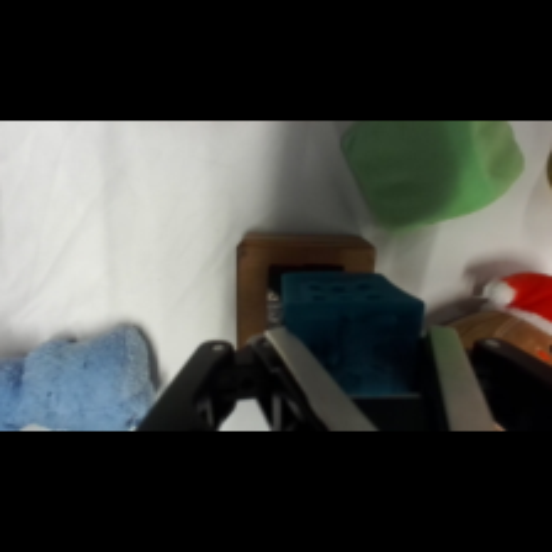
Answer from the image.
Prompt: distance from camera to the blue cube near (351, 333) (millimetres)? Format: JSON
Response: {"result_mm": 117}

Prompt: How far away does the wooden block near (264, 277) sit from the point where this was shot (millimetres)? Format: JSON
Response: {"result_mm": 193}

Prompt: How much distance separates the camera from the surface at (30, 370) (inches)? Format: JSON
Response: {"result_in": 8.4}

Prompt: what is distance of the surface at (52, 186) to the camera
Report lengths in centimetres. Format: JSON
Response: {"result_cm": 21.7}

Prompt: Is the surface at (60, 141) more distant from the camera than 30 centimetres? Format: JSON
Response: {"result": false}

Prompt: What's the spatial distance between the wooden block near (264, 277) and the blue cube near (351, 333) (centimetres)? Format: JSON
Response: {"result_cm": 8.8}

